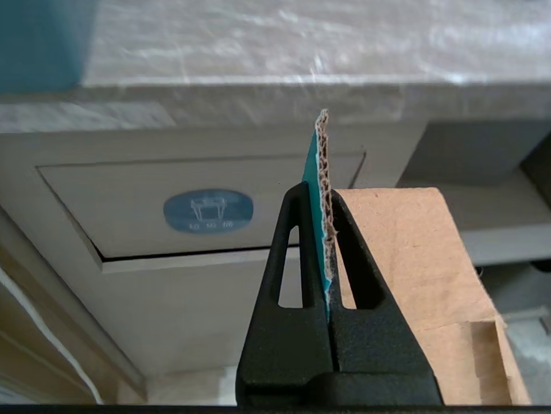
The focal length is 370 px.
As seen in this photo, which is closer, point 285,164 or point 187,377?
point 285,164

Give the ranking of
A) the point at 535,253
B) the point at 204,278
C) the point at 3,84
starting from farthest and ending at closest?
the point at 535,253 → the point at 204,278 → the point at 3,84

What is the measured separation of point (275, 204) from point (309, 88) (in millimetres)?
195

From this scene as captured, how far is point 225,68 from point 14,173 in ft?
0.695

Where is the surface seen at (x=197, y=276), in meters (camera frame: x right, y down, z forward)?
(-0.112, 0.099, 0.534)

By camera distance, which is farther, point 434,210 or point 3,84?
point 3,84

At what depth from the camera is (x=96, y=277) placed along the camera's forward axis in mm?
490

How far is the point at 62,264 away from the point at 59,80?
306 millimetres

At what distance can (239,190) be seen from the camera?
39.6 cm

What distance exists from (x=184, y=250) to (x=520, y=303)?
950 millimetres

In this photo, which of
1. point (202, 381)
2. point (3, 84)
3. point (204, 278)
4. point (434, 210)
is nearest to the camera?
point (434, 210)

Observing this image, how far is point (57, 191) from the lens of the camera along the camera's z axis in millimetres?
348

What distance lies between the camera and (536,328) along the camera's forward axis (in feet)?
3.630

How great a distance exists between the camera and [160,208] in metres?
0.403

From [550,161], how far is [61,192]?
0.884m

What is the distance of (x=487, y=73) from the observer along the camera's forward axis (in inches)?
10.69

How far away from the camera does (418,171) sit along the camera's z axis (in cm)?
76.6

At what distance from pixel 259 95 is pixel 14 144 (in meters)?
0.199

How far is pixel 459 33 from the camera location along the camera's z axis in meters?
0.304

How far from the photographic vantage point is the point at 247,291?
60.2 centimetres

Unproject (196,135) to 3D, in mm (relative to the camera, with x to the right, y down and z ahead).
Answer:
(-66, -59, 313)

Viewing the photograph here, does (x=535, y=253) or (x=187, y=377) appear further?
(x=187, y=377)

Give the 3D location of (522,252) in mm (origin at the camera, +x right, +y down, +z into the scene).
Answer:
(473, 88, 708)
